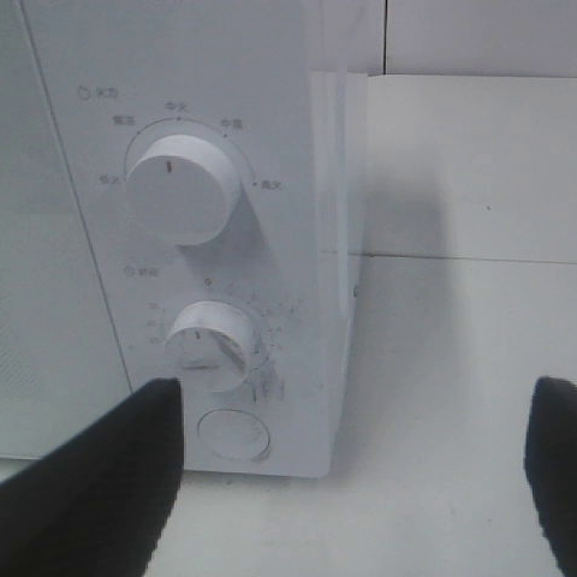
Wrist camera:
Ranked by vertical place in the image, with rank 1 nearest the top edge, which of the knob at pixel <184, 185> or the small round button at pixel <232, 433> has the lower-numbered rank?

the knob

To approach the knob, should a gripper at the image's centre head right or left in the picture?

left

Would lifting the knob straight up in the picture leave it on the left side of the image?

yes

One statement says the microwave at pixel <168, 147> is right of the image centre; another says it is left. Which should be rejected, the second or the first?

the first

